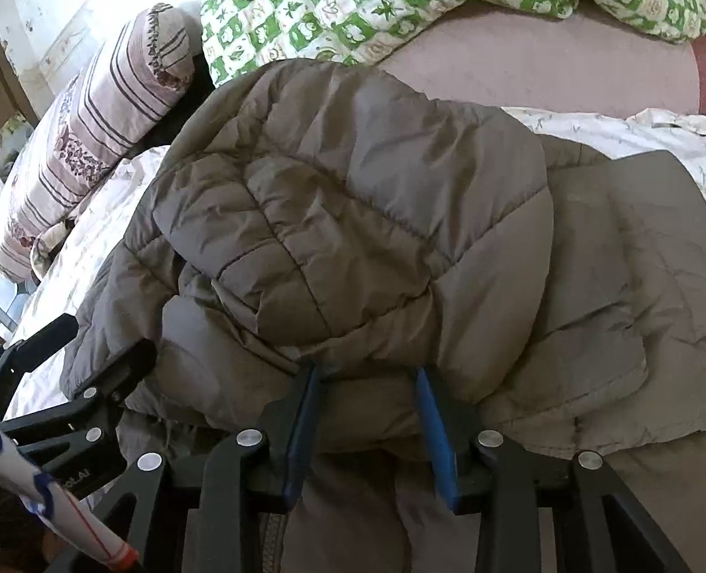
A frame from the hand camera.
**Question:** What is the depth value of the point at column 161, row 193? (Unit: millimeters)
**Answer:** Around 170 millimeters.

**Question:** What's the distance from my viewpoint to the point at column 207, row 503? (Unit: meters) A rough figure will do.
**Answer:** It's 0.05 meters away.

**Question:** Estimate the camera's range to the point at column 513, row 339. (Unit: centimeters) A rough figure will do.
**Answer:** I'd estimate 11 centimeters.

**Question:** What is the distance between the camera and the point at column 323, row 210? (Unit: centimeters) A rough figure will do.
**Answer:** Roughly 14 centimeters from the viewpoint.

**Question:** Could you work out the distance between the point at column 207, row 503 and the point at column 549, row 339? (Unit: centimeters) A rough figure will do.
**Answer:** ~12 centimeters

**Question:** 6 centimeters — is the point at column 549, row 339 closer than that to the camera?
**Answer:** No

